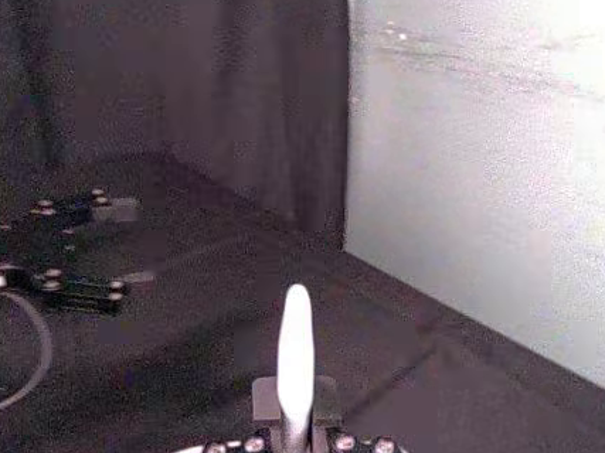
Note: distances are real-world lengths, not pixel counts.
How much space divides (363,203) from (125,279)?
0.667m

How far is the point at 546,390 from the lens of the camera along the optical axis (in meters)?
0.442

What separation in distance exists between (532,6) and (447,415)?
51.6 centimetres

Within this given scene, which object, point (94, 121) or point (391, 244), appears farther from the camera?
point (391, 244)

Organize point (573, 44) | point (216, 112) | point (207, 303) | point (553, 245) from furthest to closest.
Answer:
point (216, 112) → point (553, 245) → point (573, 44) → point (207, 303)

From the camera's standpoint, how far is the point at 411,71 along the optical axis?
84.3 centimetres

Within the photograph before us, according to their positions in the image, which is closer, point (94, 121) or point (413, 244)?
point (94, 121)

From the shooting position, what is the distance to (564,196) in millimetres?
736

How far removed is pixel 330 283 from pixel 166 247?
19.6 centimetres

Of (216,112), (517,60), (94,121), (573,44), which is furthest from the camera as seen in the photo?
(216,112)

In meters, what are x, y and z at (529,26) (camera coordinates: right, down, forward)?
(0.280, -0.249, 0.696)

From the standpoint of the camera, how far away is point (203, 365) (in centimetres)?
45.8

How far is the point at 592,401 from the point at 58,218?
41.9 centimetres

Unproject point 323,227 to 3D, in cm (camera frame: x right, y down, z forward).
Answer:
(3.7, 0.0, 101.8)

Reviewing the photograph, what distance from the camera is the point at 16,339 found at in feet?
1.566

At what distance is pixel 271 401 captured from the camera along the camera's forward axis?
0.491ft

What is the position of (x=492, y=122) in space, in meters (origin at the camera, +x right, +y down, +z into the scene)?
(0.258, -0.143, 0.775)

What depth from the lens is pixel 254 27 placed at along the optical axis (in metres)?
0.858

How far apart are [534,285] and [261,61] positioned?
1.728 ft

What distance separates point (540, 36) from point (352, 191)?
0.423 m

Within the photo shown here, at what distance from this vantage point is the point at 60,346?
1.551 ft

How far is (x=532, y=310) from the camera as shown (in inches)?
32.57

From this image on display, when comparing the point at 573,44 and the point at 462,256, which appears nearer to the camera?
the point at 573,44
